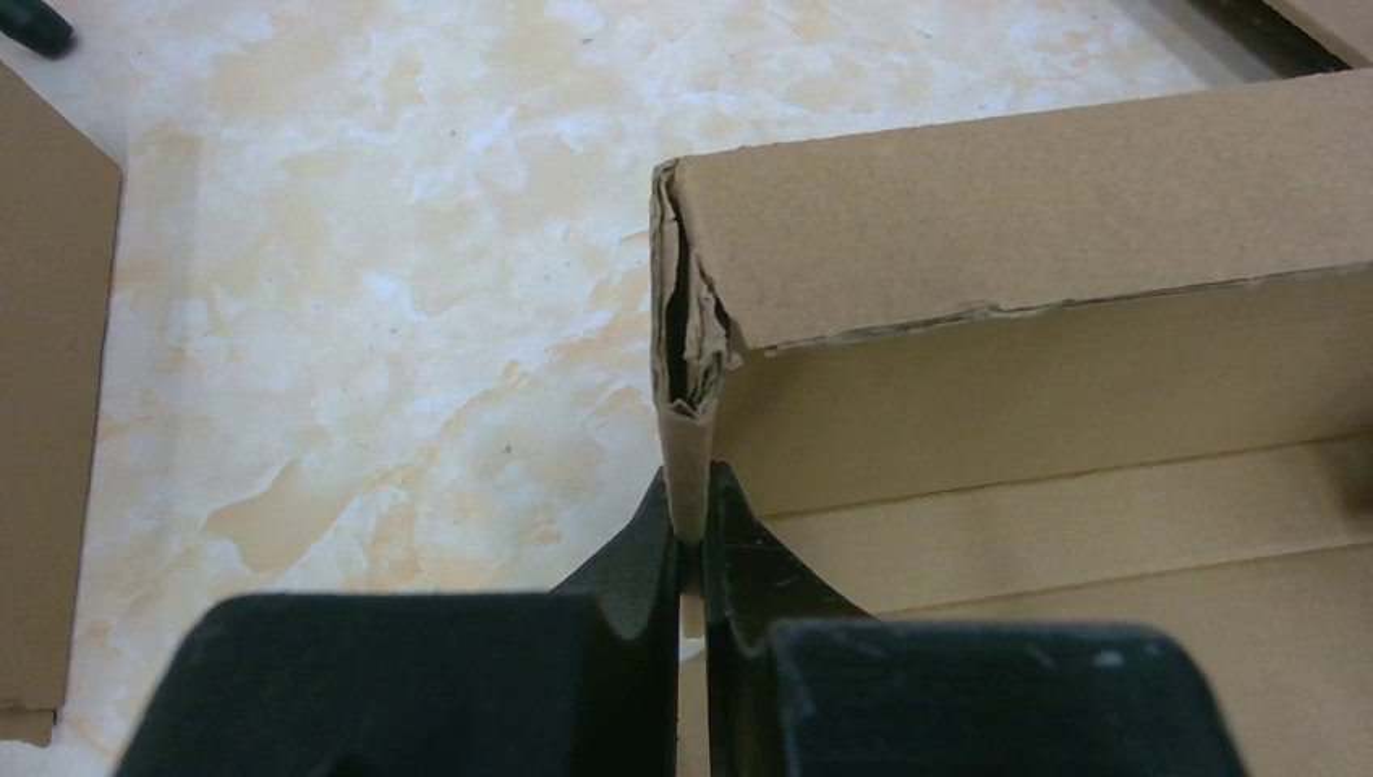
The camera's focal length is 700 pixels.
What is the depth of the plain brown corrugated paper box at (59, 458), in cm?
21.2
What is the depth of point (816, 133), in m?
0.249
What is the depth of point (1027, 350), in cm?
13.3
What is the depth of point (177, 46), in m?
0.272
